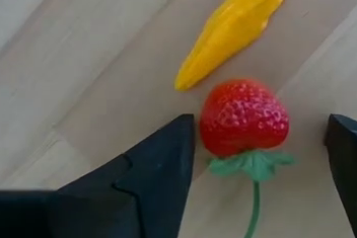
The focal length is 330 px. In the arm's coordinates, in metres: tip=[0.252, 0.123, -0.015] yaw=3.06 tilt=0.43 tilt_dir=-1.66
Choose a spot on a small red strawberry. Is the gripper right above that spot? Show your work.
Small red strawberry: pixel (242, 119)
Where the gripper would land: (253, 129)
Gap right in the image ~ -0.004 m
Gap up in the image ~ 0.005 m
Image right, in the arm's axes = (cos(yaw), sin(yaw)) = (cos(3.06), sin(3.06)) = (-0.997, 0.082)
Image up, in the arm's axes = (-sin(yaw), cos(yaw)) = (-0.082, -0.997)
Move = gap right * image right + gap up * image up = -0.004 * (-0.997, 0.082) + 0.005 * (-0.082, -0.997) = (0.004, -0.005) m
Goal = tip + move = (0.252, 0.123) + (0.004, -0.005) = (0.256, 0.118) m
Distance to move = sqrt(0.004**2 + (-0.005)**2) = 0.006 m
Lined up (within 0.02 m)? 0.006 < 0.02, so yes
